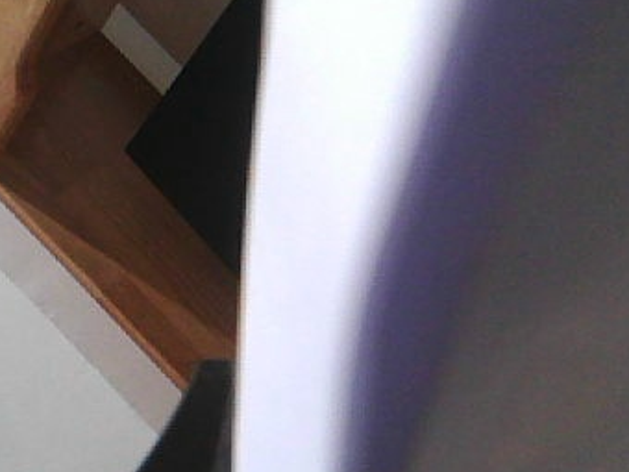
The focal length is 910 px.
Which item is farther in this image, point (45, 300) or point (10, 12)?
point (45, 300)

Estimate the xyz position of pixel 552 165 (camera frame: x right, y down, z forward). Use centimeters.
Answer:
(4.0, -1.2, 15.6)

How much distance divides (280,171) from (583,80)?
83 mm

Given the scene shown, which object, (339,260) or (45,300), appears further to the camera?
(45,300)

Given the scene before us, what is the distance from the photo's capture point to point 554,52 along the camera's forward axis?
131mm

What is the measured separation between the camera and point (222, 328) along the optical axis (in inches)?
33.11

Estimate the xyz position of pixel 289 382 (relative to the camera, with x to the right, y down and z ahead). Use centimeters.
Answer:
(-0.2, 1.2, 7.3)

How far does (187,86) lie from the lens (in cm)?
75.3

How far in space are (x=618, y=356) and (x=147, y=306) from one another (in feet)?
2.176

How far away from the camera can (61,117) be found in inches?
32.52

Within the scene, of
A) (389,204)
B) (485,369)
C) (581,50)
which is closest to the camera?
(389,204)

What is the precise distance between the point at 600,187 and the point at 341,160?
95mm

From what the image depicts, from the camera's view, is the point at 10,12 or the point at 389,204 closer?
the point at 389,204

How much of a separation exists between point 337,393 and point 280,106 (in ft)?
0.089

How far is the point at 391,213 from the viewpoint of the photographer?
0.097 m

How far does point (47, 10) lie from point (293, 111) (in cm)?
59.1

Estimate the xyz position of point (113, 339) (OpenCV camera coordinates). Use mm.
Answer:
(-191, 99, 860)

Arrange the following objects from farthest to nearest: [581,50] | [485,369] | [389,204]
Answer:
1. [485,369]
2. [581,50]
3. [389,204]

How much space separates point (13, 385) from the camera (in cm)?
90.8

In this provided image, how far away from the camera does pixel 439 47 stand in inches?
3.70

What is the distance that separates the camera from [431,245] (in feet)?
0.402

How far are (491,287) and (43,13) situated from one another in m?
0.533

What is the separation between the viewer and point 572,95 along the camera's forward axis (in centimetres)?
15.0
